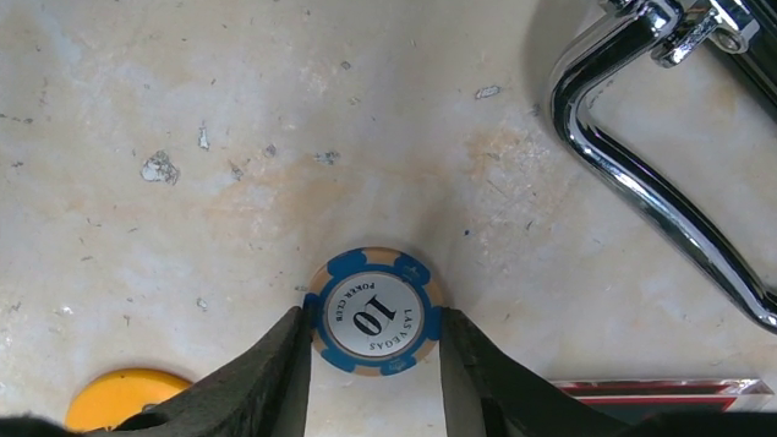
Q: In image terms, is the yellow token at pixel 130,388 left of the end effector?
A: Yes.
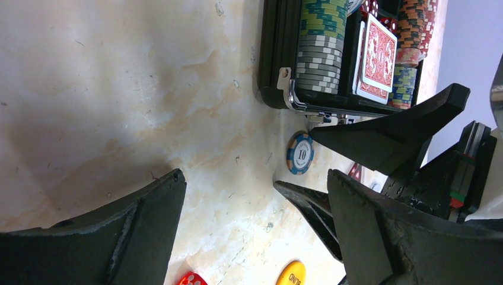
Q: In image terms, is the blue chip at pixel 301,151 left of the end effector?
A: No.
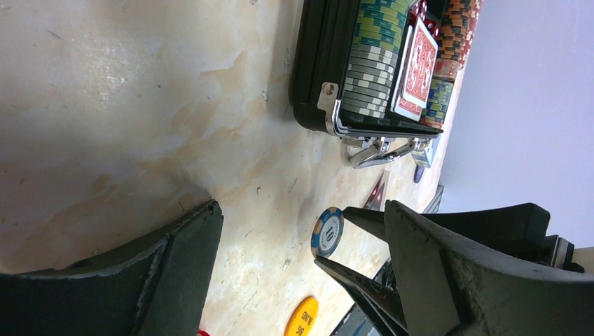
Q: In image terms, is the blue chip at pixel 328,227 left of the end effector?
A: No.
